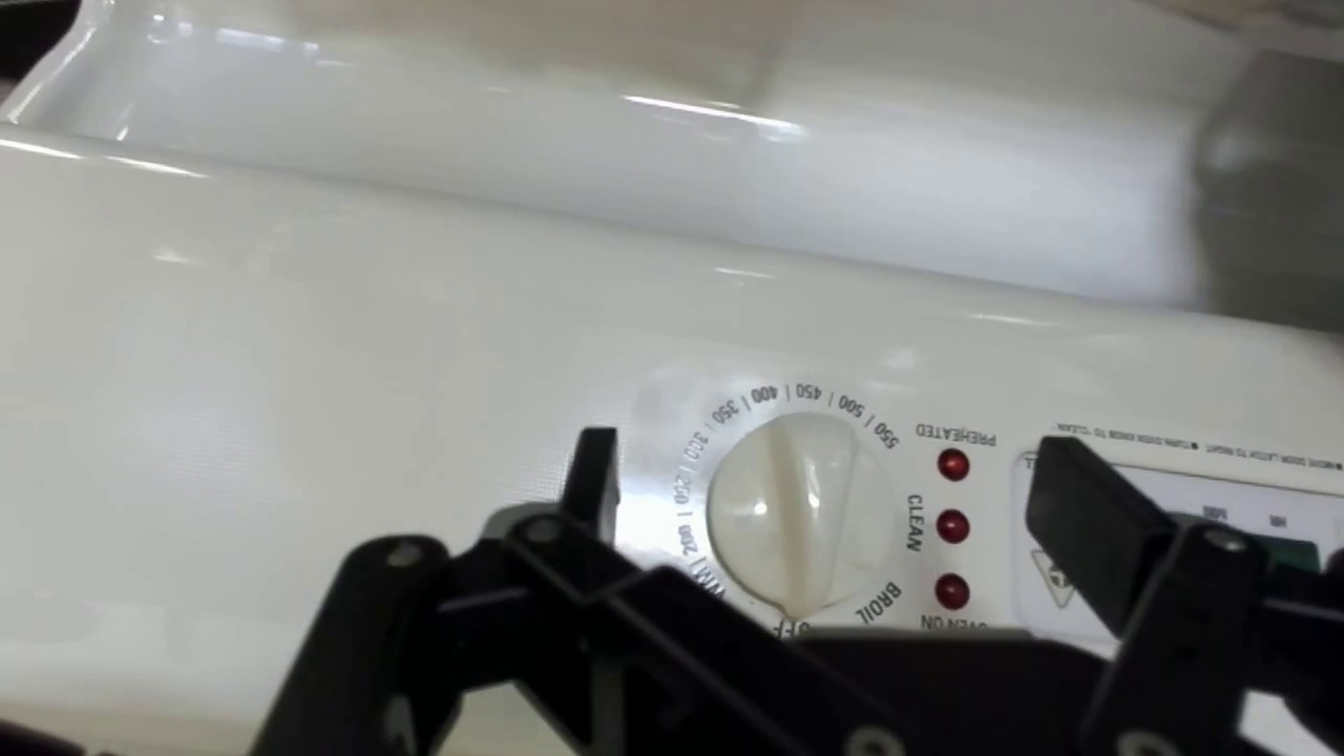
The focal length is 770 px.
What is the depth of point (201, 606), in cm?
19.6
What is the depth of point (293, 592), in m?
0.20
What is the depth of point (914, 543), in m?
0.22
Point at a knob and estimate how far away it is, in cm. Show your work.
Location: (800, 512)
Edges: (748, 434), (851, 593)
Span in the image = √((851 − 748)² + (593 − 434)²) = 189 px
Physical span ≈ 5.1 cm
Distance = focal length × physical span ÷ span in the image = 770 × 5.1 ÷ 189 = 20.8 cm
